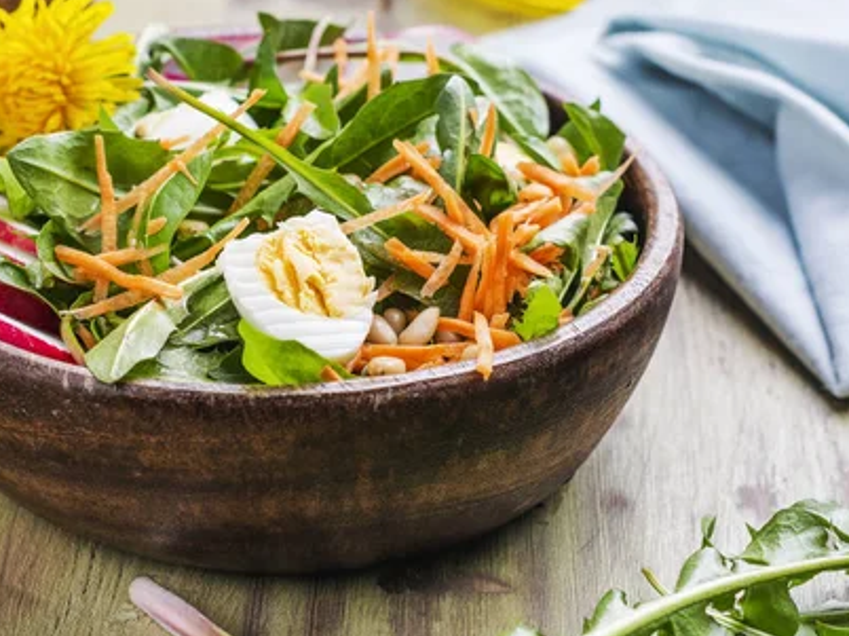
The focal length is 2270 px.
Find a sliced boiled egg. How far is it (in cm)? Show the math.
Location: (303, 286)
Edge pixels: (233, 241), (368, 328)
Apparent span = sqrt((368 - 233)^2 + (328 - 241)^2) = 161 px
Actual span ≈ 3.6 cm
Depth = focal length * actual span / apparent span = 2270 * 3.6 / 161 = 50.8 cm
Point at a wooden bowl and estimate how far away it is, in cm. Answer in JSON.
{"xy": [260, 436], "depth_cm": 49.0}
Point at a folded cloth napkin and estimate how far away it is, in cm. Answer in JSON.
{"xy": [793, 117], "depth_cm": 67.8}
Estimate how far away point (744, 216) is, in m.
0.682
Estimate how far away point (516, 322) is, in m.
0.523
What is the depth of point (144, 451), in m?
0.497
